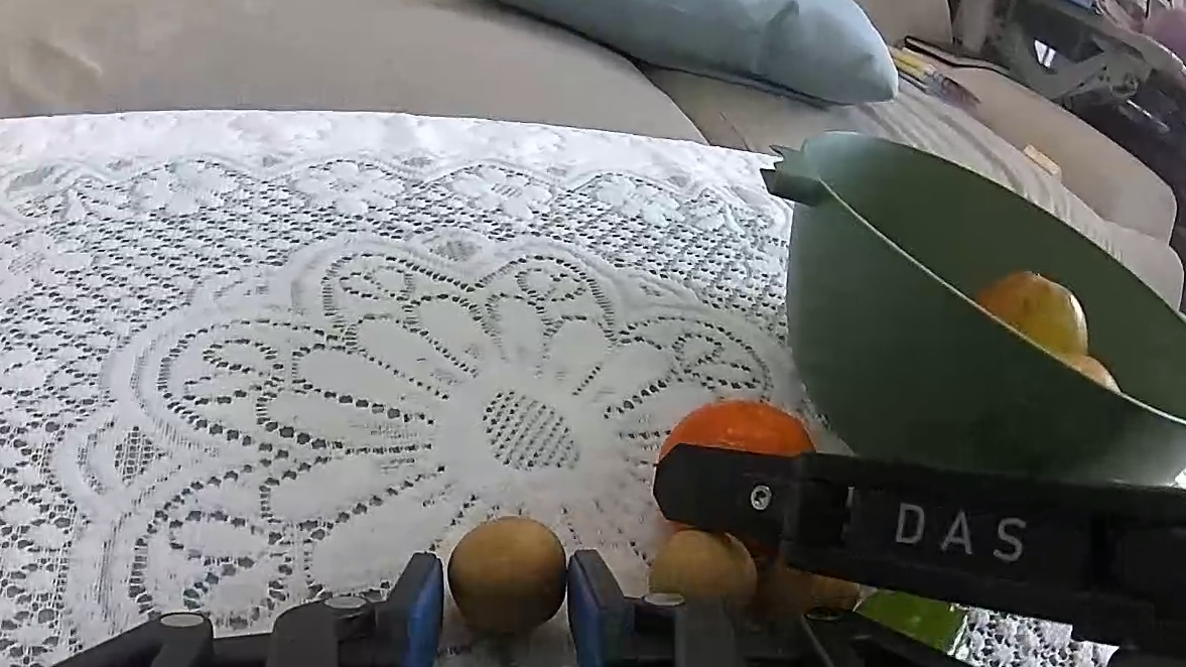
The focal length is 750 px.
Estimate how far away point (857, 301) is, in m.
0.203
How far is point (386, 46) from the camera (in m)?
0.533
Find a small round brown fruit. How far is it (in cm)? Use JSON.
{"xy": [507, 570], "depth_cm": 14.5}
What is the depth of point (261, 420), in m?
0.207
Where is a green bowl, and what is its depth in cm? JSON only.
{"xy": [910, 370], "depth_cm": 19.3}
